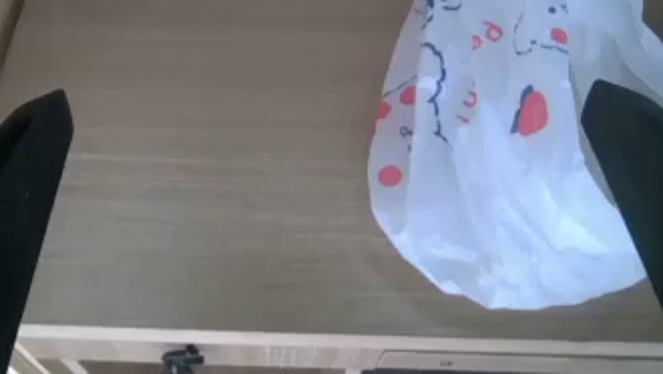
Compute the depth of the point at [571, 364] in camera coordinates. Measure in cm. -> 52 centimetres.
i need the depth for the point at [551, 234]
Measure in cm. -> 38 centimetres.
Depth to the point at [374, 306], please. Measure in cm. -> 44 centimetres.
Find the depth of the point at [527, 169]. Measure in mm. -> 368 millimetres.
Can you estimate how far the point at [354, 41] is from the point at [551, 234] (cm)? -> 25 centimetres.
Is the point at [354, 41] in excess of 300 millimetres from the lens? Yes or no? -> Yes.
